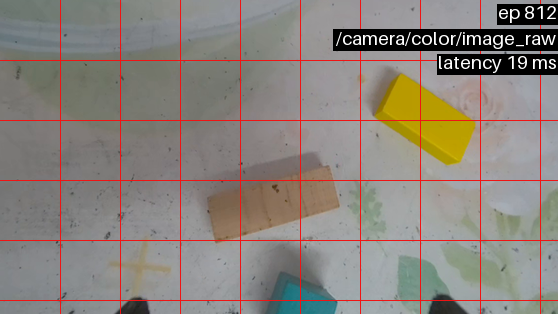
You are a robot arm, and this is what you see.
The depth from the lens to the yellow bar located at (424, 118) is twenty-two centimetres.
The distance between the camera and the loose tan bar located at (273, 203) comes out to nineteen centimetres.
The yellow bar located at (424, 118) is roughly three centimetres across.
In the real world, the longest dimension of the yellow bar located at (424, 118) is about six centimetres.
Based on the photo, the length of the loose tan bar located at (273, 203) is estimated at seven centimetres.
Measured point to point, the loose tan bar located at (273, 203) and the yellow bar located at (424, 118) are eleven centimetres apart.
